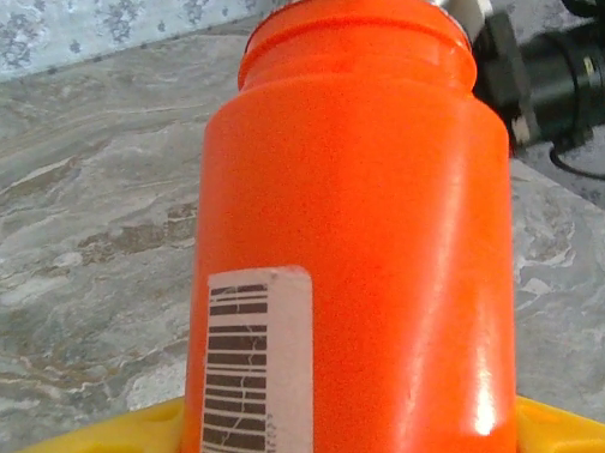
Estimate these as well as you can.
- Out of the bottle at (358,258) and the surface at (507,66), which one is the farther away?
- The surface at (507,66).
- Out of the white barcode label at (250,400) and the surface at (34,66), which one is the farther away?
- The surface at (34,66).
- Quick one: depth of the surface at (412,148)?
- About 0.062 meters.
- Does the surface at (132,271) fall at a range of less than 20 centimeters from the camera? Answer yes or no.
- No.
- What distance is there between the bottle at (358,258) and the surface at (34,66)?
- About 0.513 meters.
